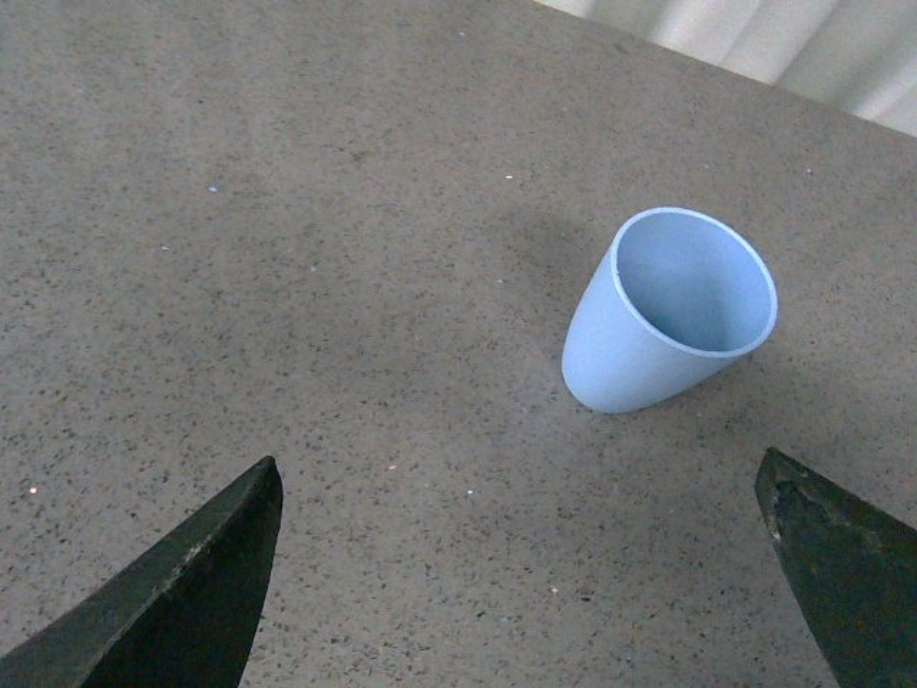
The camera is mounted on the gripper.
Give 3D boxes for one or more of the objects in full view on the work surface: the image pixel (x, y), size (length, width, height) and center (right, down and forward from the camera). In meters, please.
1. light blue cup: [678, 295]; [0.080, 0.076, 0.105]; [0.096, -0.006, 0.297] m

